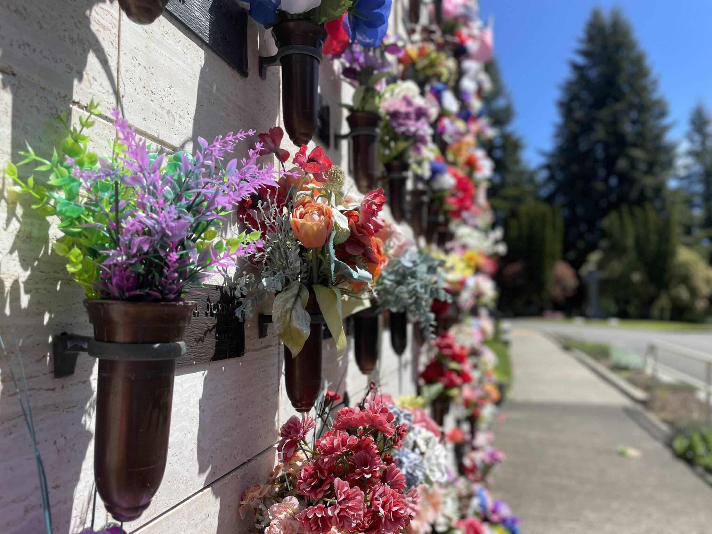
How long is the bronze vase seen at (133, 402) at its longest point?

Approx. 19.3 centimetres

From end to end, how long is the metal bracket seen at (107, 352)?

Approx. 12.3 centimetres

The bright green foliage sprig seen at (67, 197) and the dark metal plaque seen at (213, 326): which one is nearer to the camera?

The bright green foliage sprig

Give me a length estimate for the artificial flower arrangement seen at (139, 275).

Approx. 33.9 centimetres

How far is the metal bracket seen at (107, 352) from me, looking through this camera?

Approx. 59.6 centimetres

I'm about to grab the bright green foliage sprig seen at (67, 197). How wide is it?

Approx. 10.0 centimetres

